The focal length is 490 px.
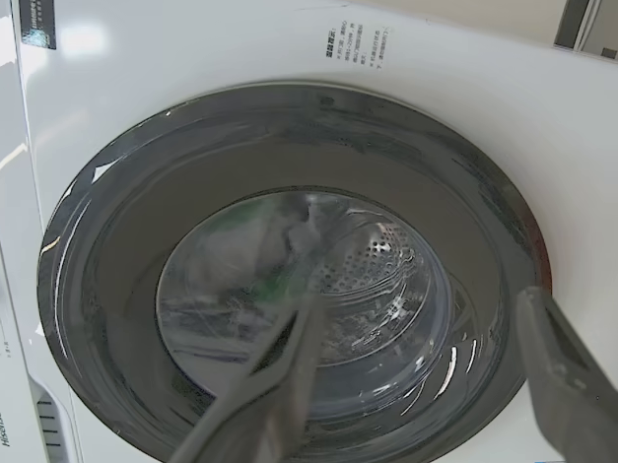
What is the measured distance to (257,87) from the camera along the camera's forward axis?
0.380m

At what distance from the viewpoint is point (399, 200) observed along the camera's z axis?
0.420 m

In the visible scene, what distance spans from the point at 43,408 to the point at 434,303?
1.513ft

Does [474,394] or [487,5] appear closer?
[474,394]

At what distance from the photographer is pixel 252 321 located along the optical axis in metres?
0.567

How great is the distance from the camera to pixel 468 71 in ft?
1.286

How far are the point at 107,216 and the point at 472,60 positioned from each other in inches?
13.16

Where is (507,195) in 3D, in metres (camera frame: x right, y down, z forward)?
(0.173, -0.031, 0.401)

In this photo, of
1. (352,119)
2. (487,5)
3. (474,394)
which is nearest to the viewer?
(352,119)

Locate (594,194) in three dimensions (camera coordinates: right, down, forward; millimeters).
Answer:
(282, -36, 435)

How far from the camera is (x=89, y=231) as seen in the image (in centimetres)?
45.7

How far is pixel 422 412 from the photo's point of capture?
552mm

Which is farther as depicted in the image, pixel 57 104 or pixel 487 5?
pixel 487 5

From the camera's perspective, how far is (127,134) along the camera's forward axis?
1.330 feet

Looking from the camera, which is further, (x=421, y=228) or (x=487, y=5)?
(x=487, y=5)

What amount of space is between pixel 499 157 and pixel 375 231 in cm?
14.5

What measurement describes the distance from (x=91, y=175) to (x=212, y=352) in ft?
0.778

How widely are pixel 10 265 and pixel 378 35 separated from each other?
41.1 centimetres

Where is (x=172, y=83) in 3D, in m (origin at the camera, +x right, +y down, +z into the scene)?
(-0.108, -0.122, 0.426)

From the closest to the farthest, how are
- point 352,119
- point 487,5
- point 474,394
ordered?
point 352,119 → point 474,394 → point 487,5

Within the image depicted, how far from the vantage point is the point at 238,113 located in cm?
38.6

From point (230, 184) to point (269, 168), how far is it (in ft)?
0.122

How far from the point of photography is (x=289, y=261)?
0.525 metres
